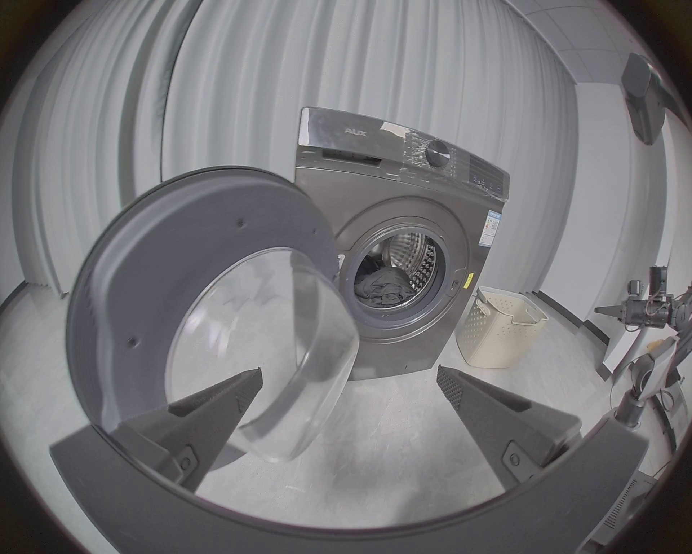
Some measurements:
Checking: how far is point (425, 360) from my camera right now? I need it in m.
The depth is 0.708 meters.
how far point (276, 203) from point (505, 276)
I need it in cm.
About 198.1 centimeters apart.
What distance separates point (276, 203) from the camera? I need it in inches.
7.1 inches from the camera.
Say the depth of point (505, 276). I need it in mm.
I'd say 1402 millimeters.
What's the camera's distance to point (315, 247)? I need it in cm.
About 28.2 centimeters.
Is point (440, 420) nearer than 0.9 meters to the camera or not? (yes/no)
yes
